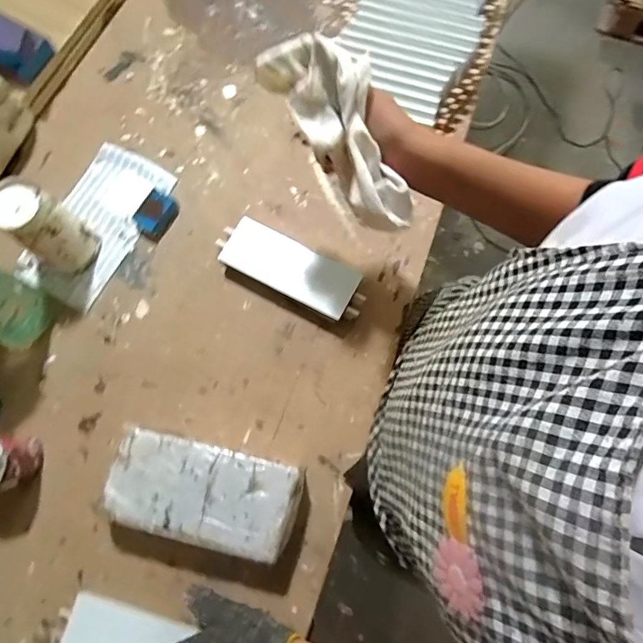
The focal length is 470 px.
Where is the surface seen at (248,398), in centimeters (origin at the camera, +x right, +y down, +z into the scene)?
(-9.1, 9.6, 58.9)

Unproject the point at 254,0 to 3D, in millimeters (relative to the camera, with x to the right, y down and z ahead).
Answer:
(-109, -520, 766)

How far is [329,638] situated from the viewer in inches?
48.06

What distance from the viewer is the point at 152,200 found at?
635 millimetres

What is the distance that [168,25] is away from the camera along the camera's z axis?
0.76m

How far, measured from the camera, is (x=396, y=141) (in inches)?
16.83

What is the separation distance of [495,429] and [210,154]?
0.58 m

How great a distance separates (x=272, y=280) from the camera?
59.9 cm

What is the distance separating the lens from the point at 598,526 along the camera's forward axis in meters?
0.18

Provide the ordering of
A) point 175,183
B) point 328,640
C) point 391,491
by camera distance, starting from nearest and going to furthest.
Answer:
point 391,491 < point 175,183 < point 328,640

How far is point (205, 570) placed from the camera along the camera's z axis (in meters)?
0.54

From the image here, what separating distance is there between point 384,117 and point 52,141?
21.15 inches

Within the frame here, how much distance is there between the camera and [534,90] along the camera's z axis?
5.631 ft

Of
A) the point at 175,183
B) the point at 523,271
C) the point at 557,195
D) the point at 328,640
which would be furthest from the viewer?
the point at 328,640

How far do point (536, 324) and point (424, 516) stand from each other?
146mm

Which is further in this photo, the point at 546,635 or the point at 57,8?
the point at 57,8

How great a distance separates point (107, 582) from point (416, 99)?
0.70 m

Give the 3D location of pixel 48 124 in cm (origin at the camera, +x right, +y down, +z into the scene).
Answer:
(-40.8, -29.4, 70.7)

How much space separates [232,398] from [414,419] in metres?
0.30

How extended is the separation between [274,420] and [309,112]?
0.35 meters

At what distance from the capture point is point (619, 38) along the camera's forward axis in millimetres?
1825

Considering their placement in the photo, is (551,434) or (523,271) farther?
(523,271)

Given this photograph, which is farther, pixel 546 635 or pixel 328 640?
pixel 328 640
